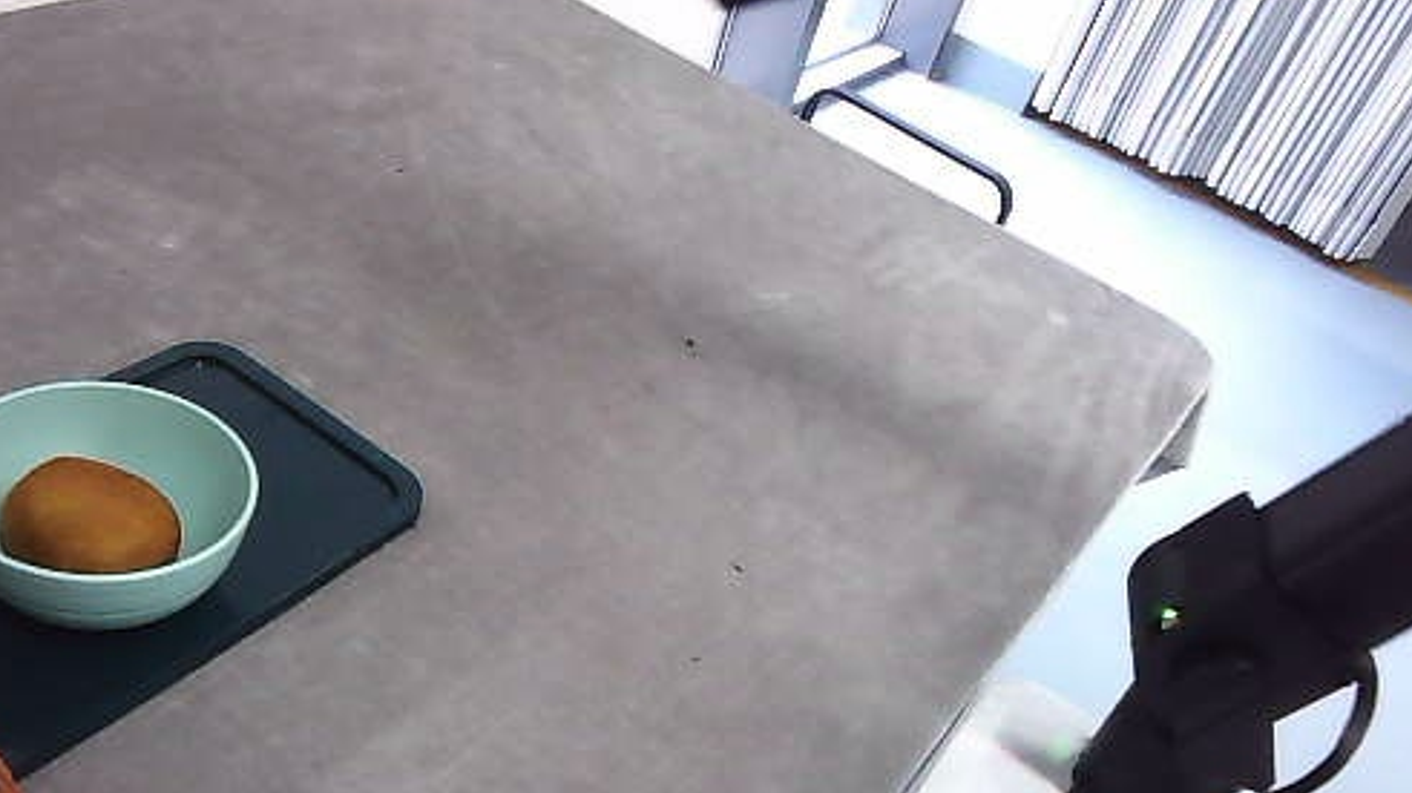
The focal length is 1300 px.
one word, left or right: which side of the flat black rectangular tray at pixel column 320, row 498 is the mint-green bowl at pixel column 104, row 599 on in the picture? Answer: Left
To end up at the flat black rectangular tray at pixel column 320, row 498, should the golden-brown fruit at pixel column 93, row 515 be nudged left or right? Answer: Right
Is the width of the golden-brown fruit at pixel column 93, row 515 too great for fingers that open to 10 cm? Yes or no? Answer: No
